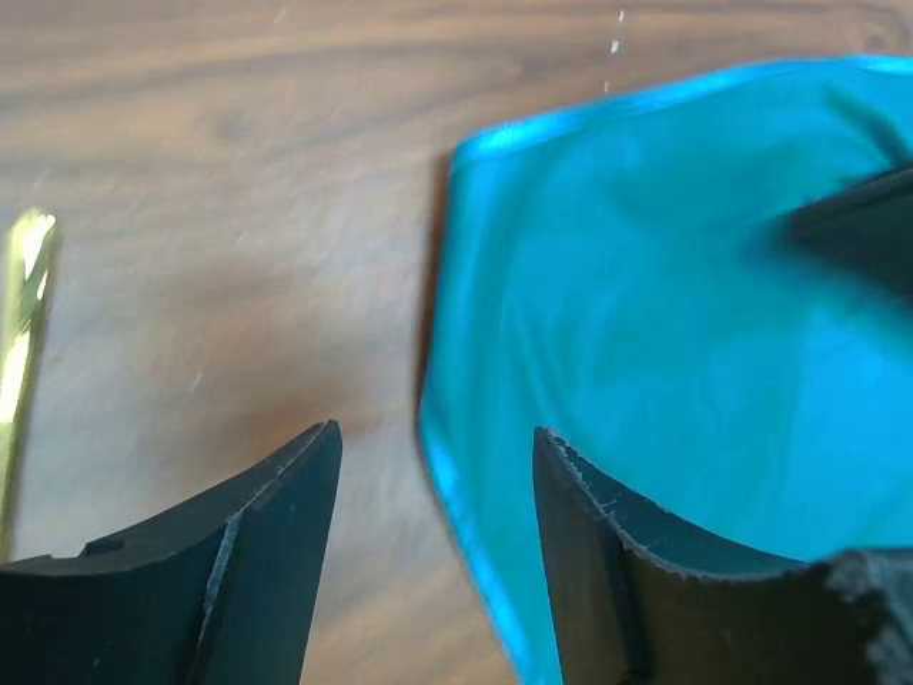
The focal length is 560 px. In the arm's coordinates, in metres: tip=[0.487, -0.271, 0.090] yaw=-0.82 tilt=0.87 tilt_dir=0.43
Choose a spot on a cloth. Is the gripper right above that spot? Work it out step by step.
Cloth: pixel (619, 313)
Spot straight below the gripper: (377, 405)
Gap right in the picture ≈ 0.109 m
Gap up in the picture ≈ 0.038 m
Picture right, in the arm's axes = (cos(yaw), sin(yaw)) = (cos(-0.82), sin(-0.82)) = (0.682, -0.731)
Picture up, in the arm's axes = (-sin(yaw), cos(yaw)) = (0.731, 0.682)
Move = gap right · picture right + gap up · picture up = 0.109 · (0.682, -0.731) + 0.038 · (0.731, 0.682) = (0.102, -0.054) m
Goal = tip + move = (0.487, -0.271) + (0.102, -0.054) = (0.589, -0.325) m
Length of the move = √(0.102² + (-0.054)²) = 0.115 m
Lined up (within 0.02 m)? 0.115 ≥ 0.02, so no
